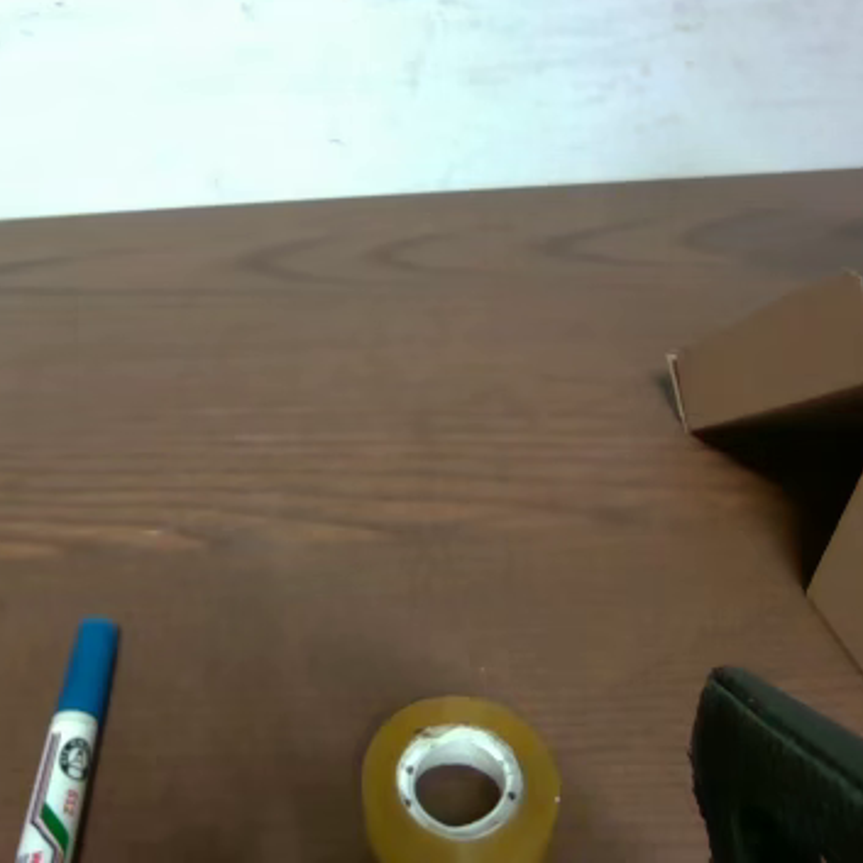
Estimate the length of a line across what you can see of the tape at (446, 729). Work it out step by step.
Real span ≈ 5.6 cm
Edge pixels: (363, 779), (558, 779)
Span in pixels = 558 − 363 = 195 px
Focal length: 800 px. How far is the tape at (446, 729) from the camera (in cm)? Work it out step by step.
Depth = focal length × real span / span in pixels = 800 × 5.6 / 195 = 23.0 cm
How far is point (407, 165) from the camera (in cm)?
58.4
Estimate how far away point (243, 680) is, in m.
0.279
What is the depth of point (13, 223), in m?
0.604
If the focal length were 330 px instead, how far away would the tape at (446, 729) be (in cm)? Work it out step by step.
Depth = focal length × real span / span in pixels = 330 × 5.6 / 195 = 9.5 cm
